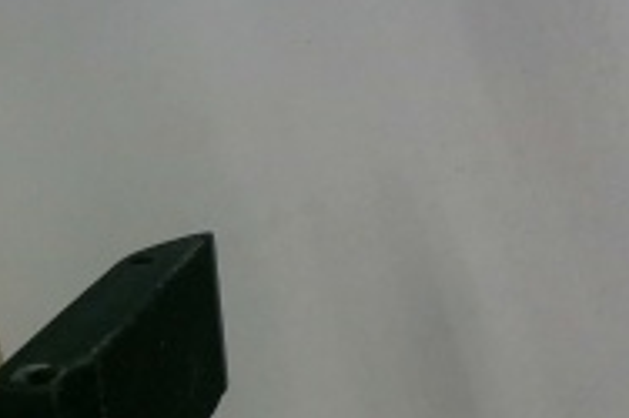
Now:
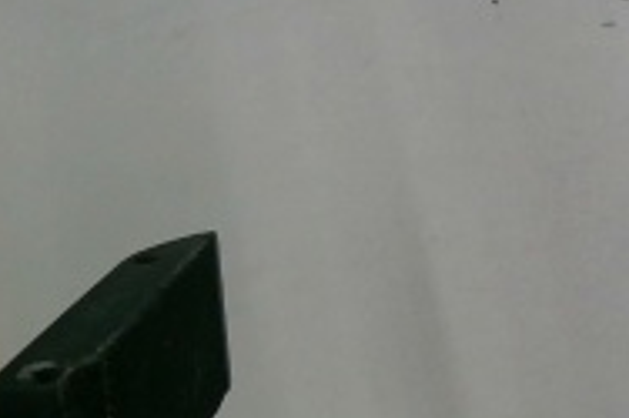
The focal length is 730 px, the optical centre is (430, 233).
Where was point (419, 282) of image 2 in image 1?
[452, 220]
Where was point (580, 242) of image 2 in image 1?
[620, 158]
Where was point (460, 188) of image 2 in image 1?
[483, 116]
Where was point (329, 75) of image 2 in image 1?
[330, 13]
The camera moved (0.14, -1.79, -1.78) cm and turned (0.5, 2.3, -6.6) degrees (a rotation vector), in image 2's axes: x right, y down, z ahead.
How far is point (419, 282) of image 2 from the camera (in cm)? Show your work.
In image 1: (452, 220)
Lens distortion: small
Corrected for the turn = (452, 220) rotated by (-0.5, -2.3, 6.6) degrees = (424, 227)
Parallax in y = 227 - 282 = -55 px
Pixels from centre = 227 - 233 = -6 px
Depth = (focal length * move down - pixels from centre * move ahead) / parallax = (730 * (-1.79) - (-6) * (-1.78)) / (-55) = (-1306.7 - 10.68) / (-55) = -1317.38 / (-55) = 24.0 cm
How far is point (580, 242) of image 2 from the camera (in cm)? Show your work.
In image 1: (620, 158)
Lens distortion: small
Corrected for the turn = (620, 158) rotated by (-0.5, -2.3, 6.6) degrees = (596, 186)
Parallax in y = 186 - 242 = -56 px
Pixels from centre = 186 - 233 = -47 px
Depth = (focal length * move down - pixels from centre * move ahead) / parallax = (730 * (-1.79) - (-47) * (-1.78)) / (-56) = (-1306.7 - 83.66) / (-56) = -1390.36 / (-56) = 24.8 cm
